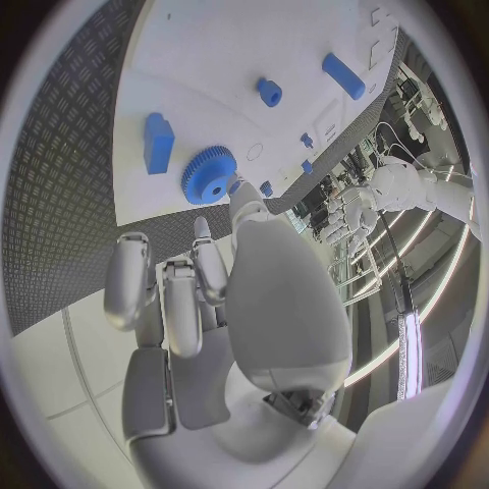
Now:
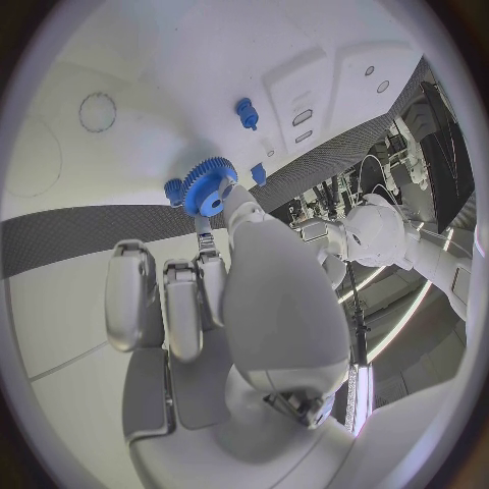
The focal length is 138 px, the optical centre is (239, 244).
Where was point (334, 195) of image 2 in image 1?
[360, 162]
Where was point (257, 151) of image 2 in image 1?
[306, 154]
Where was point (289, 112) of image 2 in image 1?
[323, 130]
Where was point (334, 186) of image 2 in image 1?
[359, 155]
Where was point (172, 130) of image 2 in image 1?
[276, 156]
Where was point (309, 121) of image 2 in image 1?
[333, 128]
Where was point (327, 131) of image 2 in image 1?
[344, 126]
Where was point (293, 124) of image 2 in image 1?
[325, 134]
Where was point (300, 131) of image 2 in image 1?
[328, 135]
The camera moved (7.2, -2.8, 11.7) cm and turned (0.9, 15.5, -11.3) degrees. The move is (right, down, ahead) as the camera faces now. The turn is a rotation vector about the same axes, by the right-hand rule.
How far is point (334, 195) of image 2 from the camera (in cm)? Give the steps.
Same point in image 1: (360, 162)
Lens distortion: too large to triangulate
Estimated depth ≈ 59.2 cm
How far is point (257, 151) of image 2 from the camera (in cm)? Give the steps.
Same point in image 1: (306, 154)
Lens distortion: too large to triangulate
Estimated depth ≈ 15.5 cm
